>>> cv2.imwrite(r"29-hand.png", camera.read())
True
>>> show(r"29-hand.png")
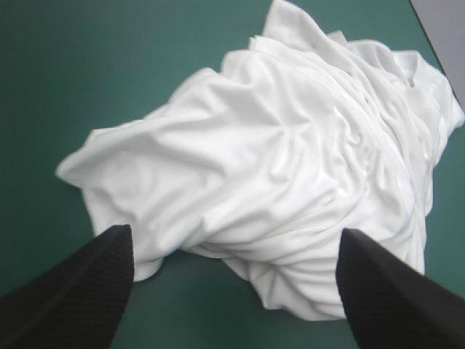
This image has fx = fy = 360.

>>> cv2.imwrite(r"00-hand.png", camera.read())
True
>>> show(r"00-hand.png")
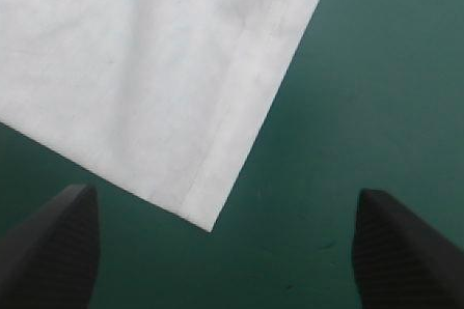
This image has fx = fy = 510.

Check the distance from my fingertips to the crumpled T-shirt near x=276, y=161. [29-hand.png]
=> 124 mm
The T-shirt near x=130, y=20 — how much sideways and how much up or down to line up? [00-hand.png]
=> left 50 mm, up 11 mm
